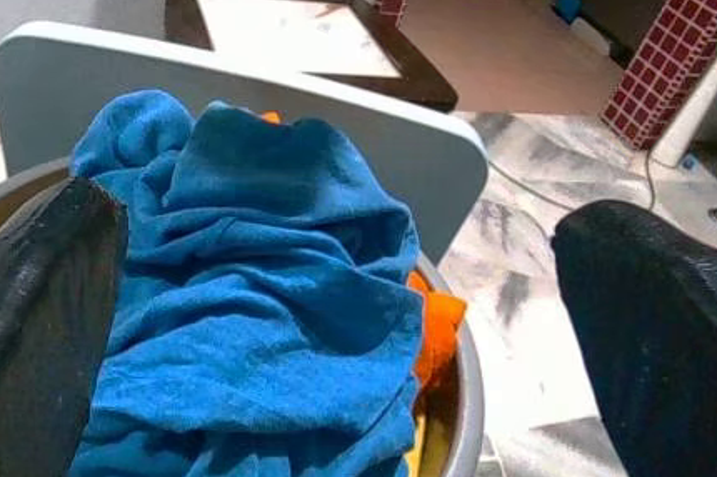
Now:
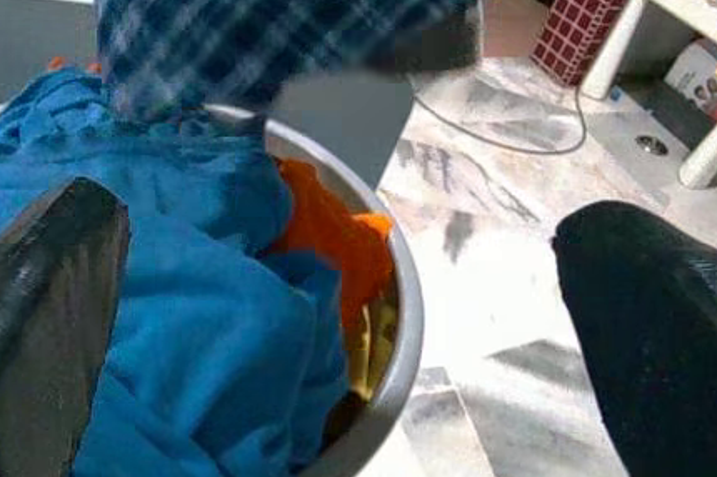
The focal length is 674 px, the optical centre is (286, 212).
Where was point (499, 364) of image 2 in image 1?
[546, 438]
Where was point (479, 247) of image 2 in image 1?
[533, 311]
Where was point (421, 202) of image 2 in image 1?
[476, 259]
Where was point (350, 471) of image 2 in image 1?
out of view
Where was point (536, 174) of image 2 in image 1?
hidden
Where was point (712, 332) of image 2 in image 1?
on the gripper
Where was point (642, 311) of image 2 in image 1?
on the gripper
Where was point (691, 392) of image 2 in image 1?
on the gripper
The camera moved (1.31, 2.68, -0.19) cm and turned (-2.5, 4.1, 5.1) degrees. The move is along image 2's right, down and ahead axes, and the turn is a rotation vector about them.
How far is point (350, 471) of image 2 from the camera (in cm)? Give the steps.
Match in image 1: out of view, so can't triangulate
Estimated depth ≈ 30.8 cm
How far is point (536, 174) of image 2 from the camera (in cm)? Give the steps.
Match in image 1: hidden, so can't triangulate
Estimated depth ≈ 155.1 cm
